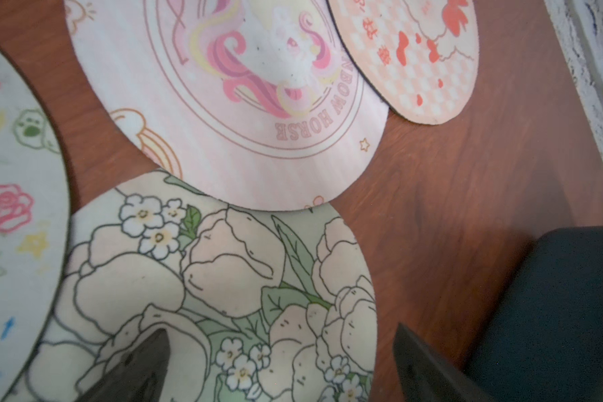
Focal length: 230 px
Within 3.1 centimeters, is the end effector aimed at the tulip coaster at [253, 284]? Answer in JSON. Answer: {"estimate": true}
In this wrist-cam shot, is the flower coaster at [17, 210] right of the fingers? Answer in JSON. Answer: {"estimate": false}
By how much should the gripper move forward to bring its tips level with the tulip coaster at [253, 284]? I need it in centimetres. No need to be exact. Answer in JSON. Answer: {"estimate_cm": 2}
